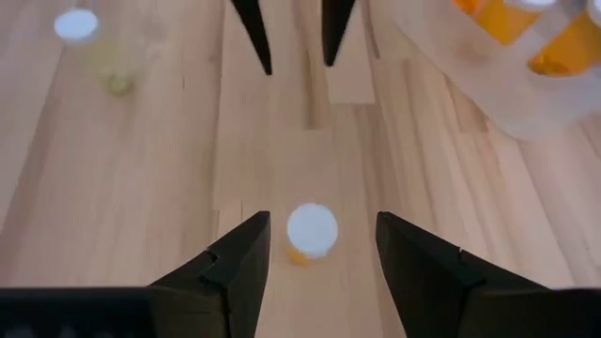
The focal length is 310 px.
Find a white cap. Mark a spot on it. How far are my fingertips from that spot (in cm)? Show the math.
Where the fingertips would meet: at (329, 222), depth: about 10.9 cm
White cap: at (312, 221), depth: about 15.9 cm
Ahead = object depth - fingertip depth = 15.9 - 10.9 = 5.0 cm
Right of the fingertips: about -0.4 cm
Down from the fingertips: about 0.8 cm
Straight-line distance = sqrt(ahead^2 + right^2 + down^2) = sqrt(5.0^2 + (-0.4)^2 + 0.8^2) = 5.1 cm
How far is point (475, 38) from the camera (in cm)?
29.9
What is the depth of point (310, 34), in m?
0.293
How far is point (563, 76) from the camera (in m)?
0.279
